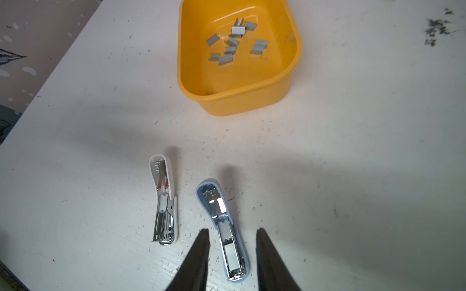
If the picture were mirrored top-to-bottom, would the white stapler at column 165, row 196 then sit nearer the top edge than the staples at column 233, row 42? yes
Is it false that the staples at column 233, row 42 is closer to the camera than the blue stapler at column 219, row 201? yes
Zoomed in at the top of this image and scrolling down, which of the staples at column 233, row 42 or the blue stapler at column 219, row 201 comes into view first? the staples
